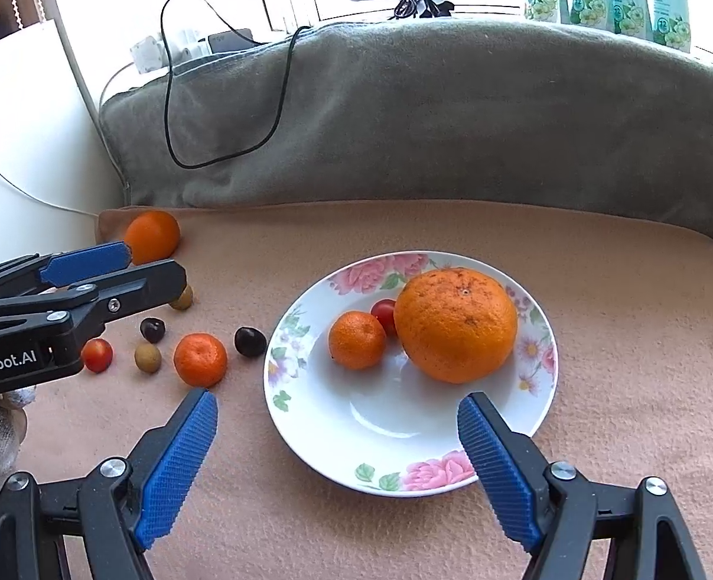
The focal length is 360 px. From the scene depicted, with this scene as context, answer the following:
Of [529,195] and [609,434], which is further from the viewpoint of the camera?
[529,195]

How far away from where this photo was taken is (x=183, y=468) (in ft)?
0.27

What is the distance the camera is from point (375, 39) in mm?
254

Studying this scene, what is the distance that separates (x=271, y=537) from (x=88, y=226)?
0.51 meters

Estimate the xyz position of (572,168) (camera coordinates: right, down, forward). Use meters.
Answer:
(0.198, -0.111, 0.277)

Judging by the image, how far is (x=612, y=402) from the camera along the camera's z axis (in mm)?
180

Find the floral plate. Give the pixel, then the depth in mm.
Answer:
(380, 457), 177 mm

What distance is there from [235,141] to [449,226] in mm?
241

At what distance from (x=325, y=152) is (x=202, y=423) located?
0.28 meters

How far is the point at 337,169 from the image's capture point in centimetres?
33.5

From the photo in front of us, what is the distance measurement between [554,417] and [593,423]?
1.07 inches

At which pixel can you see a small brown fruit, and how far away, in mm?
[147,358], 264 mm

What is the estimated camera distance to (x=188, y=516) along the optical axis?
174 mm

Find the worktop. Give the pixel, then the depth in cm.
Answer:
(391, 576), 13.9 cm

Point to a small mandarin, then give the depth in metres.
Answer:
(357, 339), 0.222 metres

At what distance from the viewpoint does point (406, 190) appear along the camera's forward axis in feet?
1.12

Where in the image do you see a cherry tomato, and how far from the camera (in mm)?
(384,316), 247 mm

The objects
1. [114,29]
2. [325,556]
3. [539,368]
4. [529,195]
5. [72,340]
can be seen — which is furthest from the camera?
[114,29]

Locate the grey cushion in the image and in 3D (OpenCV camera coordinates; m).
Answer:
[451,114], at (0.081, -0.147, 0.276)

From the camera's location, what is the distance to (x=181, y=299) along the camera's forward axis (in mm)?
314

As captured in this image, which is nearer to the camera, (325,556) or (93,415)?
(325,556)

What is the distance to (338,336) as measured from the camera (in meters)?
0.23

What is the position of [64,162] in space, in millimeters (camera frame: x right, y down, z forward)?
(-419, -190, 377)
